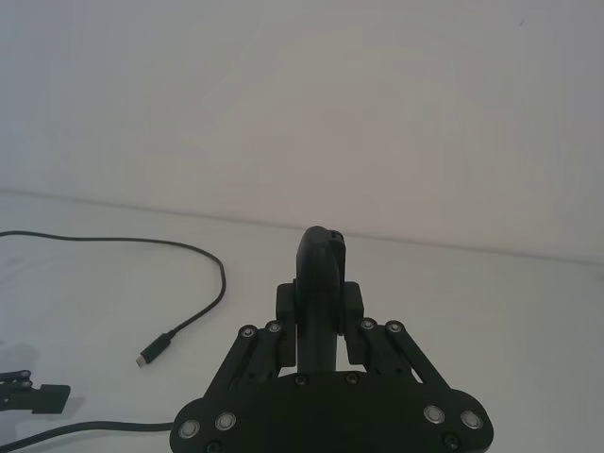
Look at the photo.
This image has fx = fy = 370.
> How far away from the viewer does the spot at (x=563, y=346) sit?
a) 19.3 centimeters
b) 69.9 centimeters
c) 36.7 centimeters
c
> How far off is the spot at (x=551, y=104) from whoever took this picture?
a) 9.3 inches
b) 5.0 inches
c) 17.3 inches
c
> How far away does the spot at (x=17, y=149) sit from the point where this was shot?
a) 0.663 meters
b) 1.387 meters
a
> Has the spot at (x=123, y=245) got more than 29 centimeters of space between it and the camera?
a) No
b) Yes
b
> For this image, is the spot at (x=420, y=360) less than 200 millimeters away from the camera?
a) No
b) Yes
b
